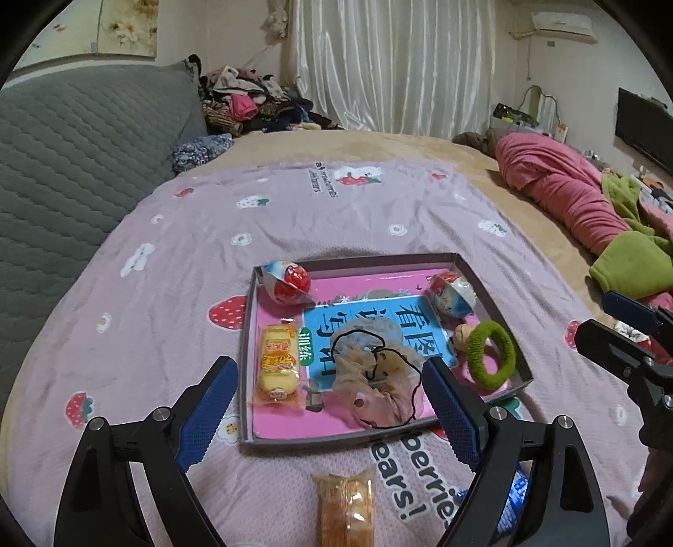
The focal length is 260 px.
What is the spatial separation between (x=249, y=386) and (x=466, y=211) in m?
0.552

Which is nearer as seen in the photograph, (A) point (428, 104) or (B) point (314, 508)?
(B) point (314, 508)

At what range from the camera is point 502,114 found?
1979 mm

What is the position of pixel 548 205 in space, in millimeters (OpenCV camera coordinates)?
(698, -266, 590)

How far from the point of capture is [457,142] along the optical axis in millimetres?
1399

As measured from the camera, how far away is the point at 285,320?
0.308m

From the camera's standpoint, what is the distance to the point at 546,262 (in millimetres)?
394

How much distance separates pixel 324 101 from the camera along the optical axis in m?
1.856

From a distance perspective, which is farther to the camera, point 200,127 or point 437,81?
point 437,81

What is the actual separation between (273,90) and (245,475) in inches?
79.88

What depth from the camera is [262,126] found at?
1386 mm

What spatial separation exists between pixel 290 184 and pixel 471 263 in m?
0.449

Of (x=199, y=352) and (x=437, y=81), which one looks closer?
(x=199, y=352)

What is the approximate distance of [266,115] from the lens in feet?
4.447

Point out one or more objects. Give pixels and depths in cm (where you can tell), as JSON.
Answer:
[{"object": "sheer scrunchie", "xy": [370, 378], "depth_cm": 22.7}, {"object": "wrapped cake", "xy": [344, 505], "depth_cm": 14.7}, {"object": "yellow snack", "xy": [278, 362], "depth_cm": 23.9}, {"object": "tray", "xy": [248, 336], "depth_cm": 27.1}, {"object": "green ring", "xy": [492, 354]}]

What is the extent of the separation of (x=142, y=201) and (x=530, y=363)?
947 millimetres

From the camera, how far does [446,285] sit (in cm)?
29.1

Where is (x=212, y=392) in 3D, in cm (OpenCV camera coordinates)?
(-4.5, 3.9, 8.5)
